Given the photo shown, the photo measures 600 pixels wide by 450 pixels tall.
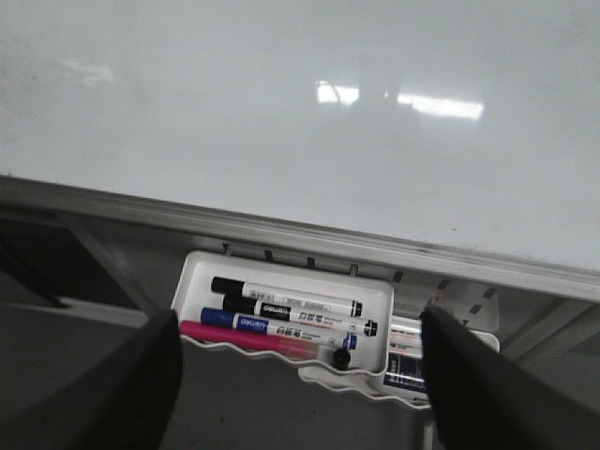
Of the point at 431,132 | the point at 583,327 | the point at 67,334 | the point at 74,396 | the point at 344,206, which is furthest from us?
the point at 67,334

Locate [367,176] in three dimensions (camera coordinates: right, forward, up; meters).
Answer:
(0.038, 0.273, 0.023)

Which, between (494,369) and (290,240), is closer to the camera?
(494,369)

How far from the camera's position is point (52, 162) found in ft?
1.005

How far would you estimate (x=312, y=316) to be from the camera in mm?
419

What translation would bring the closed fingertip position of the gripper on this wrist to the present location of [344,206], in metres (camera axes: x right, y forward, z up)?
(0.024, 0.164, 0.037)

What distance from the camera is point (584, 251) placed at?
26.7 centimetres

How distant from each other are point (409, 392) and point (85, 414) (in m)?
0.393

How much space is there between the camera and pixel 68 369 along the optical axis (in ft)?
3.558

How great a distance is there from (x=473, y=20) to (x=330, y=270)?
250 mm

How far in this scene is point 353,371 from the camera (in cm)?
40.0

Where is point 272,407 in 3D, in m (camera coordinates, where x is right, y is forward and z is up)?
(-0.069, 1.020, -0.424)

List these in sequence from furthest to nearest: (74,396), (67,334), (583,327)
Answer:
(67,334) > (583,327) > (74,396)

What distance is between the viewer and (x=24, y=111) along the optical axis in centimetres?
29.7

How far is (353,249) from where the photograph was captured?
0.286m

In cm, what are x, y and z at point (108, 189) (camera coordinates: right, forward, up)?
(-12.9, 30.5, 1.7)

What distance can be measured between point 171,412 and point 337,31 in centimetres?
21.0

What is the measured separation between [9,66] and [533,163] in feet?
1.048

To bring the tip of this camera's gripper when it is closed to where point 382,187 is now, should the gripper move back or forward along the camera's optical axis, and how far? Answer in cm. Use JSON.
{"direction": "forward", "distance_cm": 15.6}

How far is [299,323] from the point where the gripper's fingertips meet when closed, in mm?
307

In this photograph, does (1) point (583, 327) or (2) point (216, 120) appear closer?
(2) point (216, 120)

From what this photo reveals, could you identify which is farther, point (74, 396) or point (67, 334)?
point (67, 334)

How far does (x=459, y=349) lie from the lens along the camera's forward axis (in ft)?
0.297

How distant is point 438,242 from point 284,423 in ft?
2.801

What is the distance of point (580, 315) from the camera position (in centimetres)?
34.8

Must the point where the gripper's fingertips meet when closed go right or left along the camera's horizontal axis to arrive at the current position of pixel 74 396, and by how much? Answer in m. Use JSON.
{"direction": "left", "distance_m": 0.038}

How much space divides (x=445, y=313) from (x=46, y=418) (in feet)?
0.269
